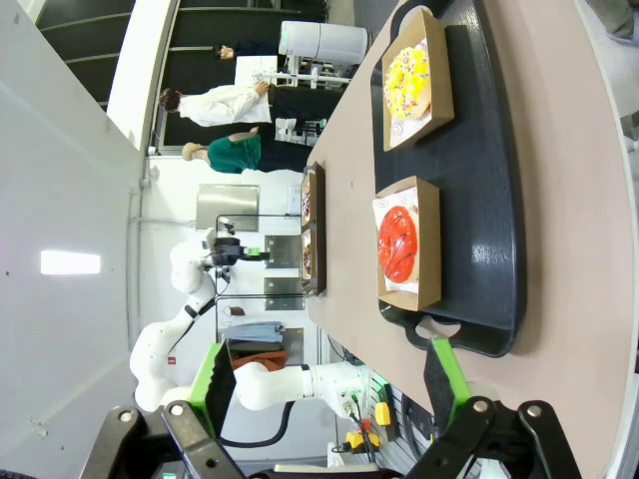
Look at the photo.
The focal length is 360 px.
* **depth reading for the black tray at (489, 199):** 1.0 ft.
* **distance the black tray at (489, 199) to the red donut at (400, 243):** 0.4 ft.
* **the yellow donut at (408, 77) ↔ the spot at pixel (342, 221) distance:** 1.5 ft.
* **the red donut at (400, 243)-to-spot at pixel (304, 315) depth gap:** 13.0 ft.
* **the spot at pixel (87, 296)–the spot at pixel (304, 315) distance:** 8.2 ft.
* **more distant of the yellow donut at (408, 77) / the spot at pixel (87, 296):** The spot at pixel (87, 296).
* **the spot at pixel (287, 217) depth from viewpoint:** 14.4 ft.
